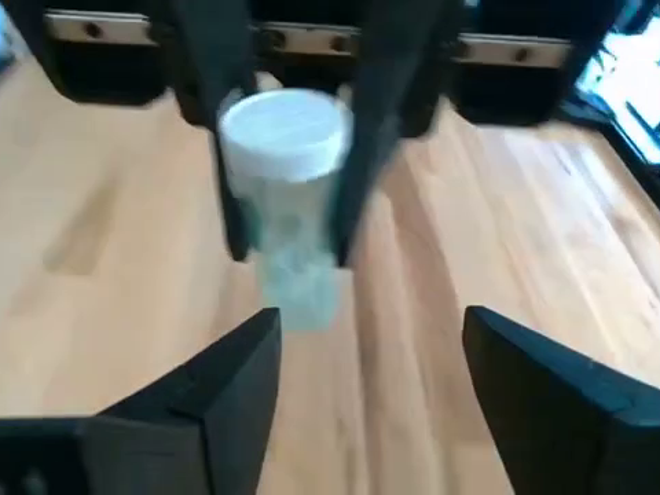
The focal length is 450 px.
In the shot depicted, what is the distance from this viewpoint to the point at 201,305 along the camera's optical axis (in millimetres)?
295

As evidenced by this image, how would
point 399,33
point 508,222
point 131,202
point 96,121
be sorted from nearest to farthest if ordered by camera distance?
point 399,33 → point 131,202 → point 96,121 → point 508,222

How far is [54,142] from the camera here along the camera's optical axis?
360mm

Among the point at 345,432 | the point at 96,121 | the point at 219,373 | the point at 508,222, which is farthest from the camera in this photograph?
the point at 508,222

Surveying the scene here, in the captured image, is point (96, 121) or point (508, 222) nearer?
point (96, 121)

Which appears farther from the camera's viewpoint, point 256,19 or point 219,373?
point 256,19

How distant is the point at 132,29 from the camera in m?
0.13

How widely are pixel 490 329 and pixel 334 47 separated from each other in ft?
0.31

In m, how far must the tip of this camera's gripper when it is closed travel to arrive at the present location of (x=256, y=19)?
0.10

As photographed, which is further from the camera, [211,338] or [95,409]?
[211,338]

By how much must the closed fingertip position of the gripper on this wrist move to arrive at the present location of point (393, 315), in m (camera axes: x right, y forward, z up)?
(0.035, 0.219, -0.031)

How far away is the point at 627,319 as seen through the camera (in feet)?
1.27

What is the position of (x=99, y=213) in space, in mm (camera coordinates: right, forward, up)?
(-166, 324, 24)

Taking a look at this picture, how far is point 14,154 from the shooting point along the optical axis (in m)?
0.34

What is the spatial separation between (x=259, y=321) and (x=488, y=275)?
32.3 centimetres

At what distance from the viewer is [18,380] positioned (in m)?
0.24

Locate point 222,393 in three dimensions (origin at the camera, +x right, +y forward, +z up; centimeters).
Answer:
(-1.6, 6.5, -2.1)

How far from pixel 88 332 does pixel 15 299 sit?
49 millimetres

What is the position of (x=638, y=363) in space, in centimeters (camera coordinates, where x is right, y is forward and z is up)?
(25.2, 35.5, -9.5)

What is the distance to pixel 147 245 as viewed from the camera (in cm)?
31.6

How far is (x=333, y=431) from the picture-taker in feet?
0.86

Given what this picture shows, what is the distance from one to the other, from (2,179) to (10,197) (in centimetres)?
2.0

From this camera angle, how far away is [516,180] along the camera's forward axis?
0.49 metres

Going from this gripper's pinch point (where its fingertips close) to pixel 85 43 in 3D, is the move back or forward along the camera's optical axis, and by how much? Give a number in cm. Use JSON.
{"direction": "forward", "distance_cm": 2.8}

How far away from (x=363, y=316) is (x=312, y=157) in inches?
9.89

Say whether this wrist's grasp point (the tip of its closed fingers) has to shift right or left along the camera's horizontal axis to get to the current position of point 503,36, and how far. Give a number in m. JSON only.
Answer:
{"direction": "right", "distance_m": 0.041}
